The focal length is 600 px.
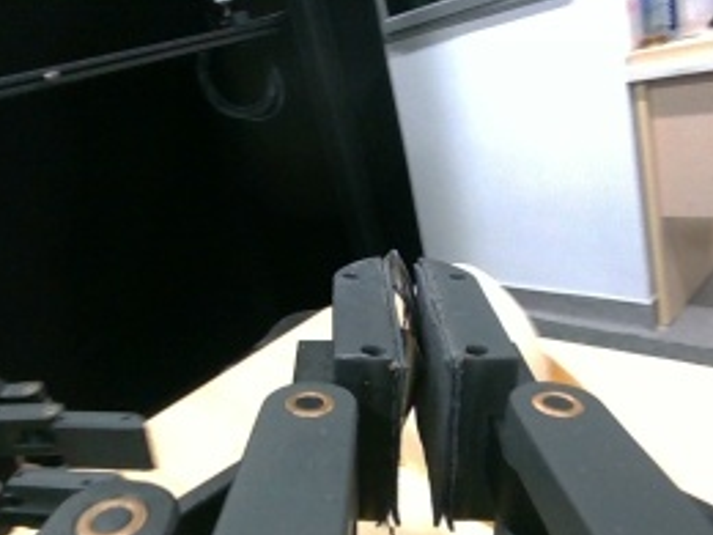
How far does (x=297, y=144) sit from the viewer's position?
1.82 metres

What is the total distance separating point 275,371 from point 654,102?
116.7 centimetres

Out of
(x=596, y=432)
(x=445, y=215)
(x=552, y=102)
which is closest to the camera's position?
(x=596, y=432)

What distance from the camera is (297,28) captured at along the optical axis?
1651 millimetres

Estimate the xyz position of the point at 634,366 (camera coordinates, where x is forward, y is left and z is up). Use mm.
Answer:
(525, -245, -87)

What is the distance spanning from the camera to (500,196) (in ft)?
5.80

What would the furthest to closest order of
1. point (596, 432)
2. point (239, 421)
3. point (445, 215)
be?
point (445, 215) → point (239, 421) → point (596, 432)

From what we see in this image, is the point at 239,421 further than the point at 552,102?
No

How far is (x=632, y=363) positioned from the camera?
52.9cm

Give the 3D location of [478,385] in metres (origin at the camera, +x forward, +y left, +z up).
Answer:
(0.079, -0.016, -0.016)

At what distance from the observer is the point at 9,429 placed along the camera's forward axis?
0.782 feet

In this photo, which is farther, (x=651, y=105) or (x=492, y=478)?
(x=651, y=105)

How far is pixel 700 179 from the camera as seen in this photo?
1391 millimetres

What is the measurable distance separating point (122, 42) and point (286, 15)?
0.47 meters

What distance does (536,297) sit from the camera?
5.968ft

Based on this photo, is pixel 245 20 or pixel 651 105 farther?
pixel 245 20

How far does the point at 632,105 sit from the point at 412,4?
698mm

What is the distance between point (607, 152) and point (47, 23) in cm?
135.4

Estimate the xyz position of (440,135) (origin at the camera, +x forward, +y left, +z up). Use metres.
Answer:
(1.826, -0.255, 0.402)

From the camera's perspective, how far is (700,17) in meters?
1.52

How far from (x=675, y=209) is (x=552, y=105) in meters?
0.40

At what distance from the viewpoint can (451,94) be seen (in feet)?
5.71

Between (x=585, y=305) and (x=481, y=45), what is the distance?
0.79 metres
